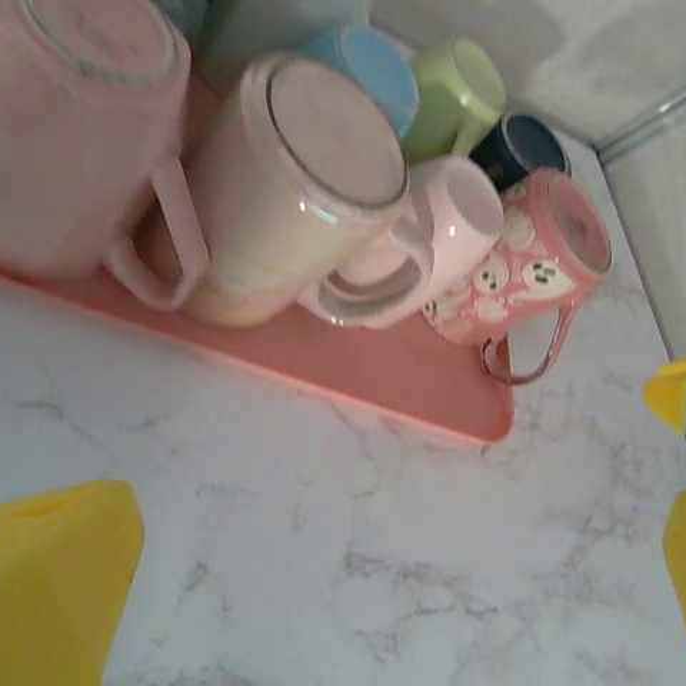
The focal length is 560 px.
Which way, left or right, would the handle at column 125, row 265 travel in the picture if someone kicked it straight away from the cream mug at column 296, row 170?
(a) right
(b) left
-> (b) left
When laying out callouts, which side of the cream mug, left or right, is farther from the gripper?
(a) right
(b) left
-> (b) left
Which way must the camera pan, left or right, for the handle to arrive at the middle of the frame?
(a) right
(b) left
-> (b) left
